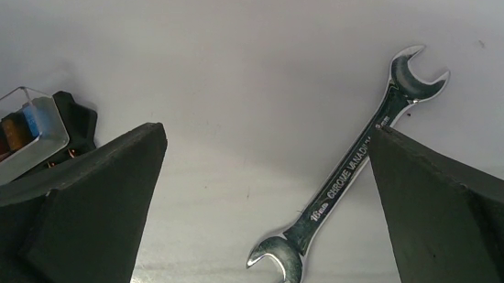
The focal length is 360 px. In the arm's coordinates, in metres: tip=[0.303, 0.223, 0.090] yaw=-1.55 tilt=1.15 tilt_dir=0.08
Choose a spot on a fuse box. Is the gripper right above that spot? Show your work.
Fuse box: at (35, 131)
Spot straight below the gripper: (281, 151)
Gap right in the picture ~ -0.140 m
Gap up in the picture ~ 0.009 m
Picture right, in the arm's axes = (cos(yaw), sin(yaw)) = (cos(-1.55), sin(-1.55)) = (0.021, -1.000)
Picture up, in the arm's axes = (-sin(yaw), cos(yaw)) = (1.000, 0.021)
Move = gap right * picture right + gap up * picture up = -0.140 * (0.021, -1.000) + 0.009 * (1.000, 0.021) = (0.006, 0.140) m
New position = tip + move = (0.303, 0.223) + (0.006, 0.140) = (0.309, 0.363) m
Length of the move = sqrt(0.006**2 + 0.140**2) = 0.140 m
Lined up (within 0.02 m)? 0.140 >= 0.02, so no
